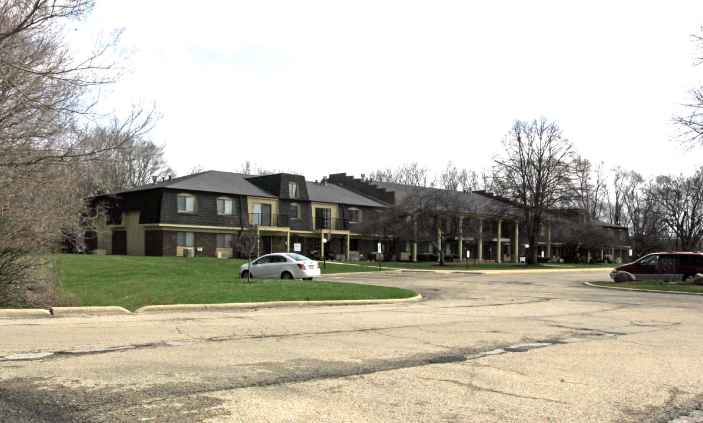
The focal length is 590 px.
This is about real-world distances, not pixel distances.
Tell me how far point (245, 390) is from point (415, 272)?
34.2 metres

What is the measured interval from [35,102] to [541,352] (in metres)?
11.3

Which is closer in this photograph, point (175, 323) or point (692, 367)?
point (692, 367)

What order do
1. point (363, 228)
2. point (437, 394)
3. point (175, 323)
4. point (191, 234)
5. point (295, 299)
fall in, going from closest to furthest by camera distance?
point (437, 394) → point (175, 323) → point (295, 299) → point (191, 234) → point (363, 228)

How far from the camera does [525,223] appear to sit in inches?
2279

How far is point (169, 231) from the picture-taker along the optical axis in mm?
43562

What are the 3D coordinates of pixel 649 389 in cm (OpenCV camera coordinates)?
(346, 207, 685)

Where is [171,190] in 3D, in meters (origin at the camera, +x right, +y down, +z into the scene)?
(-13.26, -1.58, 43.44)

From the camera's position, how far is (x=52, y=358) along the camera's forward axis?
759 centimetres

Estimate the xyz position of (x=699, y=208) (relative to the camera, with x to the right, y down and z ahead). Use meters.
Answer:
(43.17, -0.40, 73.12)

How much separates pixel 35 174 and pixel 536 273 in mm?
36863

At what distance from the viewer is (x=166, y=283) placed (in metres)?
20.4

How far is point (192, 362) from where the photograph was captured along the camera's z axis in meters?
7.61

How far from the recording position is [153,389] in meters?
6.07

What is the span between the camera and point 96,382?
6289mm

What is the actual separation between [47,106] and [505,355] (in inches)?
372

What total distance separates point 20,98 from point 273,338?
7185 millimetres

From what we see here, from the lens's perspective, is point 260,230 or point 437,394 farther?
point 260,230

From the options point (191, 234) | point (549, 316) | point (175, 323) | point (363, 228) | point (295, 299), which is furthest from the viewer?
point (363, 228)

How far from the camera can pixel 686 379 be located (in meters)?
7.41

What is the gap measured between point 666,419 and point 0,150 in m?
13.4

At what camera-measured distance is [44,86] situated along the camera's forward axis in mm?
13609
